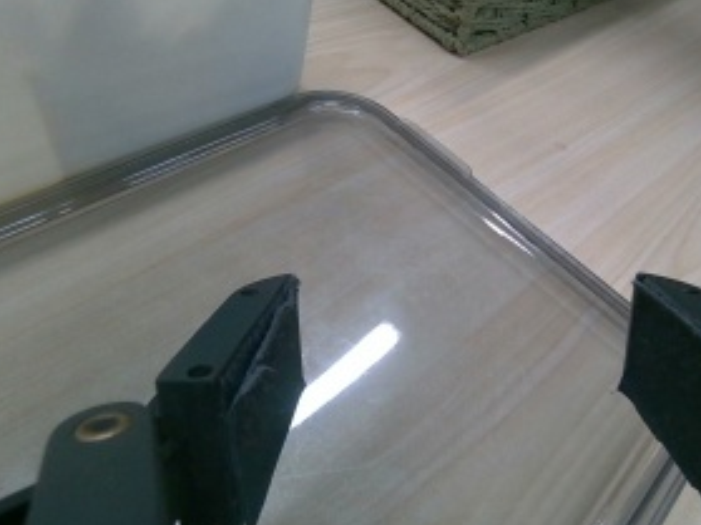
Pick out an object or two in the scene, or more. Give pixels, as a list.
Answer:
- clear plastic lid (420, 189)

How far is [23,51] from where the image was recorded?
0.159 metres

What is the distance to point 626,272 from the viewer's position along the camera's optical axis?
213 millimetres

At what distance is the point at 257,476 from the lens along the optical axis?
79 mm

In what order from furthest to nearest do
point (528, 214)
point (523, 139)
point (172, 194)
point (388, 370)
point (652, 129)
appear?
point (652, 129) > point (523, 139) > point (528, 214) > point (172, 194) > point (388, 370)

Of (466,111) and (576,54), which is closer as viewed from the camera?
(466,111)

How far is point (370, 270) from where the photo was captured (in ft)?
0.642

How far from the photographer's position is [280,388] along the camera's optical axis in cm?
9.0

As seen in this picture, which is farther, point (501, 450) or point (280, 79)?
point (280, 79)

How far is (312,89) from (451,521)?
0.637 feet

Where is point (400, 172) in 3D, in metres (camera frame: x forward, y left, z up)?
(0.229, -0.022, 0.038)

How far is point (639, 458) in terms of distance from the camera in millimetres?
161

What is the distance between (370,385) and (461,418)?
0.030 meters

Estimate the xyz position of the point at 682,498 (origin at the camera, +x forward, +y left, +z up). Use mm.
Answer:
(155, -102, -73)

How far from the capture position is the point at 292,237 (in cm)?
20.0

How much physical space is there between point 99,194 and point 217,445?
0.156 m

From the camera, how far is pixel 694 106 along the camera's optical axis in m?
0.300
